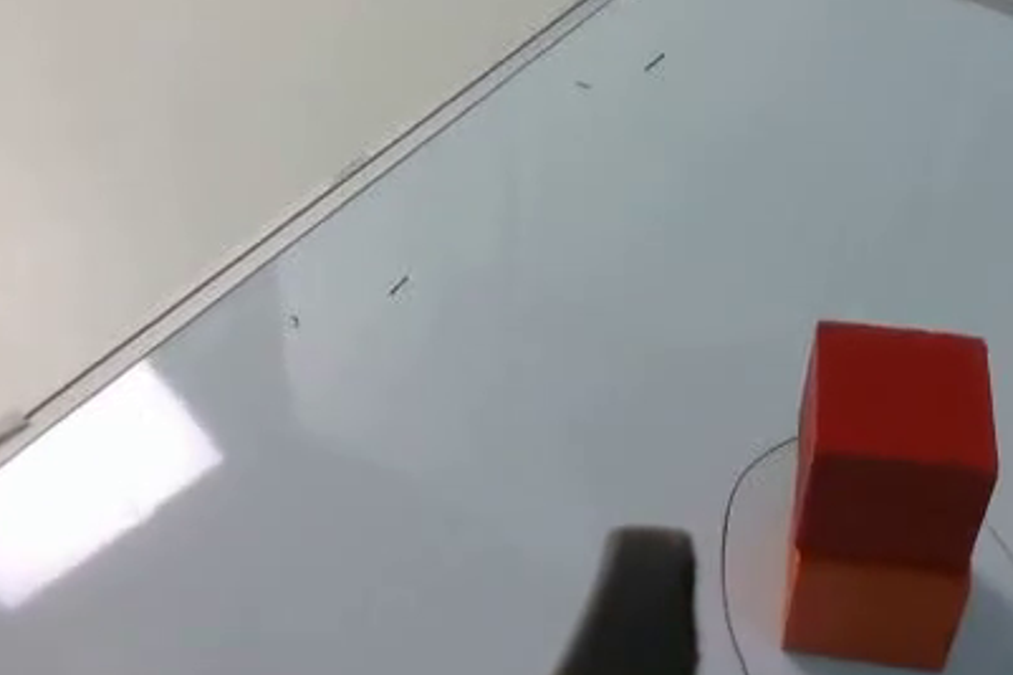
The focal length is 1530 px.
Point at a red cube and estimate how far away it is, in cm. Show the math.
Location: (898, 436)
Edges: (887, 562), (911, 331)
Size in the image = sqrt((911 - 887)^2 + (562 - 331)^2) = 232 px
Actual size ≈ 6.6 cm
Depth = focal length * actual size / size in the image = 1530 * 6.6 / 232 = 43.5 cm
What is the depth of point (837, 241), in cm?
63.0
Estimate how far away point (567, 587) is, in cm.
50.0
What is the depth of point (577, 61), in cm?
72.3
